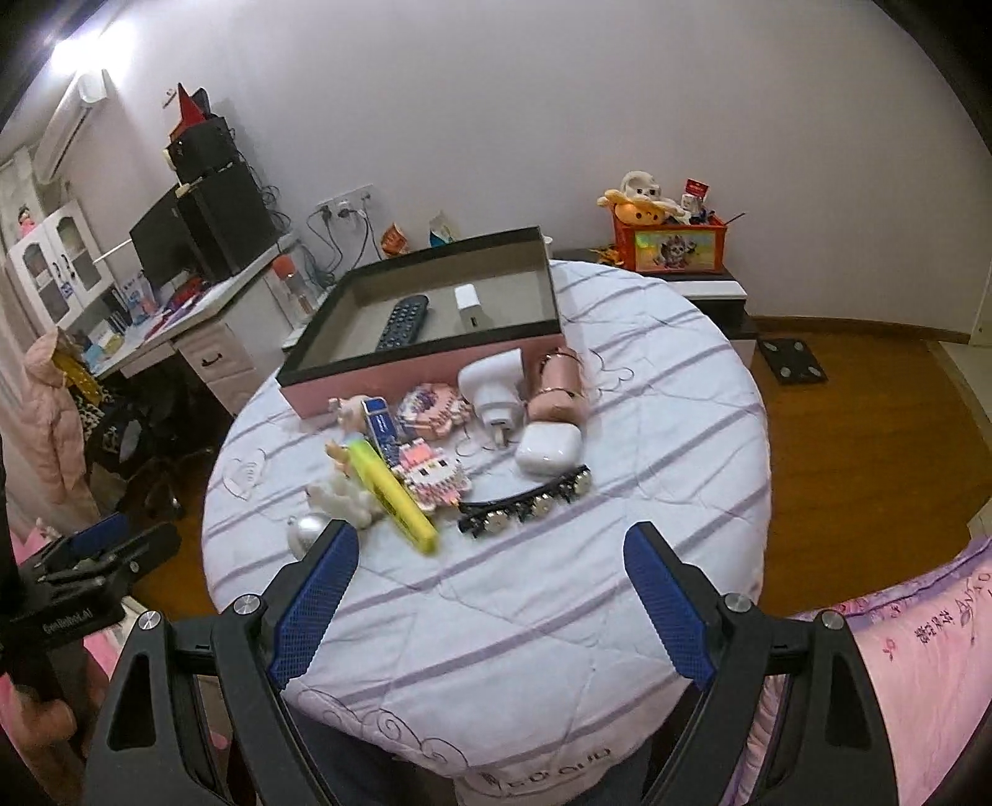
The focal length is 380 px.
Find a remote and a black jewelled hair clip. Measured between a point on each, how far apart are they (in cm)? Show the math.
Remote: pixel (404, 323), depth ≈ 41.9 cm
Black jewelled hair clip: pixel (480, 516), depth ≈ 24.4 cm
Gap across the image ≈ 19.7 cm
Depth gap = 41.9 − 24.4 = 17.5 cm
Straight-line distance = √(gap across the image² + depth gap²) = √(19.7² + 17.5²) = 26.4 cm
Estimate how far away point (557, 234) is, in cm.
118.6
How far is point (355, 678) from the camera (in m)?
0.189
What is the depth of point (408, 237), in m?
1.238
